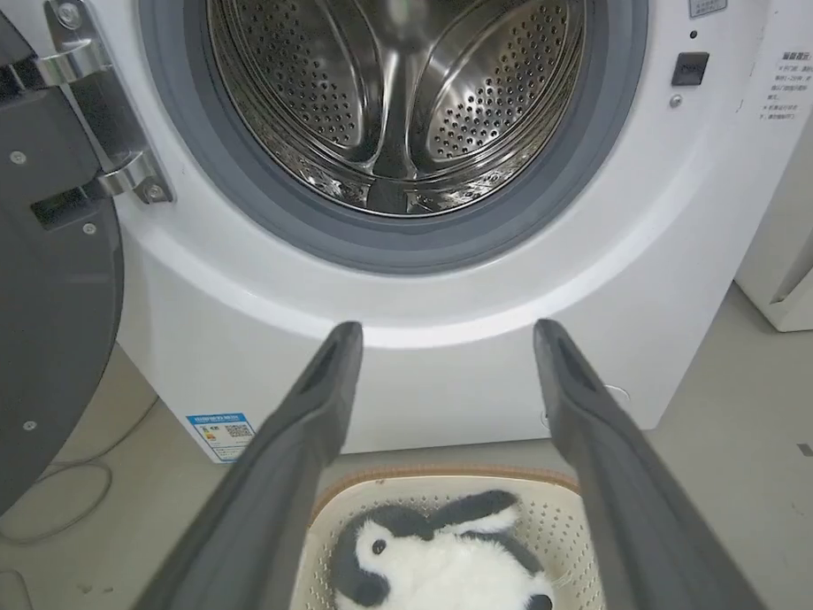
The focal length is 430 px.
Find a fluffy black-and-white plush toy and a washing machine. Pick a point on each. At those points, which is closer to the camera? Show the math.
Fluffy black-and-white plush toy: pixel (435, 576), depth ≈ 38.7 cm
Washing machine: pixel (210, 175), depth ≈ 33.4 cm
Depths: 33.4 < 38.7
Closer: washing machine
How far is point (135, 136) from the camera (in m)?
0.307
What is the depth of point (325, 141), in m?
0.699
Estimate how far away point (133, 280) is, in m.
0.371
